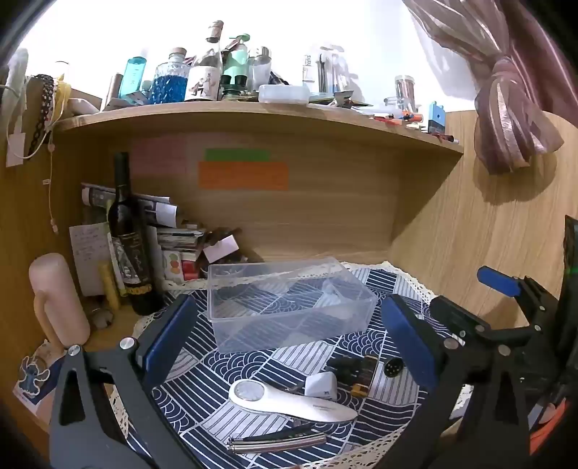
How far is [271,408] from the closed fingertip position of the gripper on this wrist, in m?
0.167

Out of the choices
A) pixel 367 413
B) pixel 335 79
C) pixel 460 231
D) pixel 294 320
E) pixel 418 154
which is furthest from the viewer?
pixel 418 154

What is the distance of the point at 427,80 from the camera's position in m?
0.405

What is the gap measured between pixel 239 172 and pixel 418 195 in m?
0.438

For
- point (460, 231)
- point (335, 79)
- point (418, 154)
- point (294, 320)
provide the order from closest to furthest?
1. point (294, 320)
2. point (460, 231)
3. point (335, 79)
4. point (418, 154)

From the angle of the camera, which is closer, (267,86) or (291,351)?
(267,86)

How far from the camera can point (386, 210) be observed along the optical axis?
22.81 inches

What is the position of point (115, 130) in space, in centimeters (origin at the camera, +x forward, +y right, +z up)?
(27.8, -31.7, 18.7)

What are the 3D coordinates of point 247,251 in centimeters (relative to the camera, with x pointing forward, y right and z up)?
(53.8, -10.3, -4.5)

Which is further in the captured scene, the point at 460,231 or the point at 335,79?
the point at 335,79

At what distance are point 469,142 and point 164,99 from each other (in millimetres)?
549

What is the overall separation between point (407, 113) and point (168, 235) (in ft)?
1.612

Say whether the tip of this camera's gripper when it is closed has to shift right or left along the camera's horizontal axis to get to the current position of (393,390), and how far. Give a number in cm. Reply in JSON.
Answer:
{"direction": "right", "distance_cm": 14.2}

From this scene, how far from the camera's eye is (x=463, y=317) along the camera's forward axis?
10.3 centimetres

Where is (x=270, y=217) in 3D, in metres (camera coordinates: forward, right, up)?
(0.524, -0.044, 0.038)

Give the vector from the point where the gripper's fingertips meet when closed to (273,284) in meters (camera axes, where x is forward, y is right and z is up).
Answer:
(0.341, -0.033, -0.076)

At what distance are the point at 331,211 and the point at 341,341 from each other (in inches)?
12.71

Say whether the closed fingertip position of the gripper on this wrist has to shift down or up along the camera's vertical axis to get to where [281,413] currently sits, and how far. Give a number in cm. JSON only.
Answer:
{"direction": "down", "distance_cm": 16.5}

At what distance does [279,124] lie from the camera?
1.109 feet

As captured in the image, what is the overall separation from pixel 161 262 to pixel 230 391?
28.2 cm

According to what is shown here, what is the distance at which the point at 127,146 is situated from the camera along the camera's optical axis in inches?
15.27

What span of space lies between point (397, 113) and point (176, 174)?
0.467 meters

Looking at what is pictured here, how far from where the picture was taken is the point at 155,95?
0.780 feet

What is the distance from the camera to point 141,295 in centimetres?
31.9

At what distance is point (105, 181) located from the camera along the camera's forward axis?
395mm

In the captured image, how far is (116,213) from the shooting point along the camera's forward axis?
27.5 centimetres
